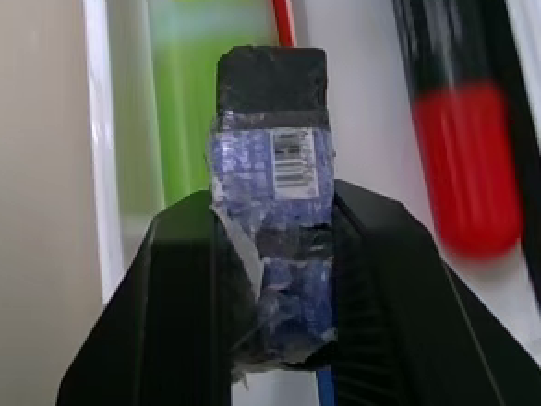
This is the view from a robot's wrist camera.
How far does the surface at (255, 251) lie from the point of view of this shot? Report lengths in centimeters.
~8.7 centimeters.
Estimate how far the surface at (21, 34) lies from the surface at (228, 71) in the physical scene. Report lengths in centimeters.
~7.6 centimeters.
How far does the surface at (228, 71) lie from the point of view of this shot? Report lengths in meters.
~0.095 meters.
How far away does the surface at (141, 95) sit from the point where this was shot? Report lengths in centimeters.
~15.2 centimeters.
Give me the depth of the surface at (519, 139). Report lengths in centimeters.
~15.5 centimeters.
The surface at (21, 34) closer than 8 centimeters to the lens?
No.
